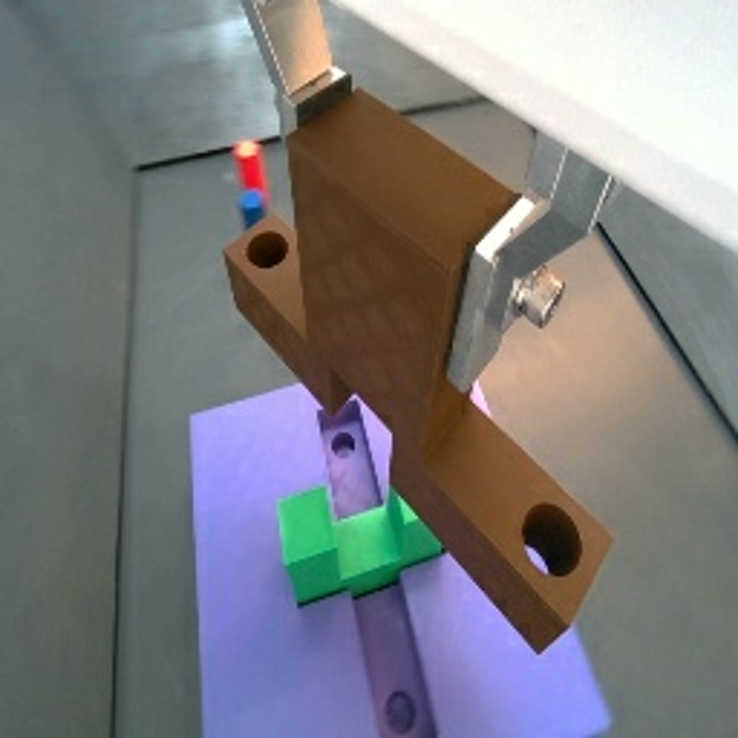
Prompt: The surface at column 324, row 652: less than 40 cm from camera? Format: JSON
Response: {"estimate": true}

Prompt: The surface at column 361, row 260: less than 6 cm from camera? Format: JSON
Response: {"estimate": false}

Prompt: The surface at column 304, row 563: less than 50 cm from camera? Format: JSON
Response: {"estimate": true}

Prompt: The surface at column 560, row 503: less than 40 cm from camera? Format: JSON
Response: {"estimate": true}

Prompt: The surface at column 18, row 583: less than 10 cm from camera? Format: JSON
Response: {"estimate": false}

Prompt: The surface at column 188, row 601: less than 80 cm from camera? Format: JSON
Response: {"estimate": true}

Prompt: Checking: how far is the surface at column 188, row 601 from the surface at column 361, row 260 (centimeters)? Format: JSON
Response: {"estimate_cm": 28.9}

